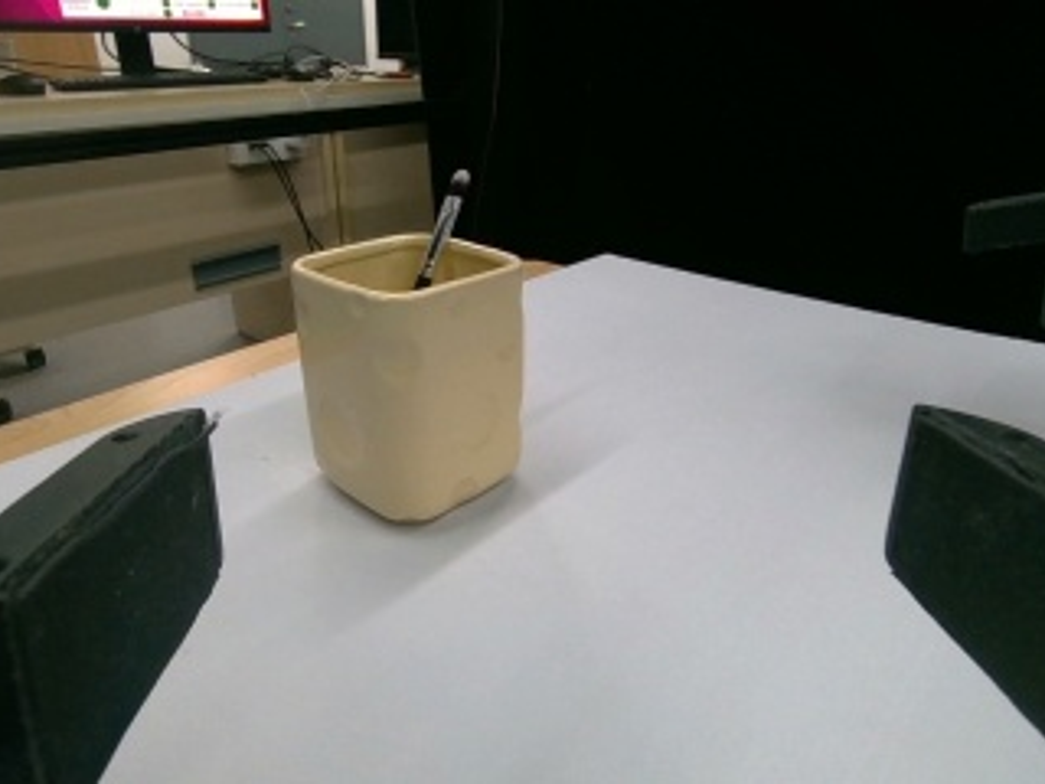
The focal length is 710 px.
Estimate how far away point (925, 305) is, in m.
1.017
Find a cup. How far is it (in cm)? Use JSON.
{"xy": [413, 374], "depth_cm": 27.7}
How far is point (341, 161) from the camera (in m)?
1.645
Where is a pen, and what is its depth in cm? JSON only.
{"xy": [445, 230], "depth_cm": 33.9}
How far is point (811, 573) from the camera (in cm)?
28.6
